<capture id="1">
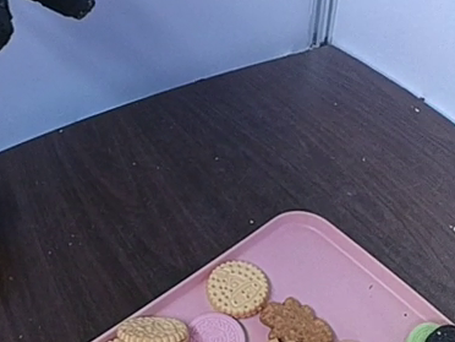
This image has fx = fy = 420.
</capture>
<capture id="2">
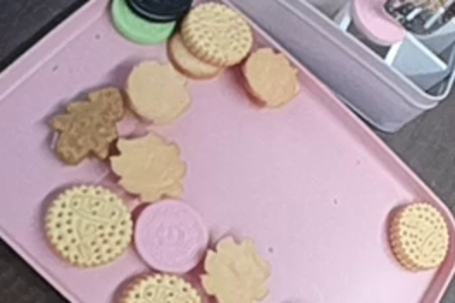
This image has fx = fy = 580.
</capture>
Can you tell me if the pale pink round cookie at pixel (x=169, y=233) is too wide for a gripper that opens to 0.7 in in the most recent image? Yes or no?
Yes
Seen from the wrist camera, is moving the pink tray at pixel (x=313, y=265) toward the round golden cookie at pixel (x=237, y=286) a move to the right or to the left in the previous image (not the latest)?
Left
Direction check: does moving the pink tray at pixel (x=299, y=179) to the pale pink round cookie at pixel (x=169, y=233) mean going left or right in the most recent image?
Left
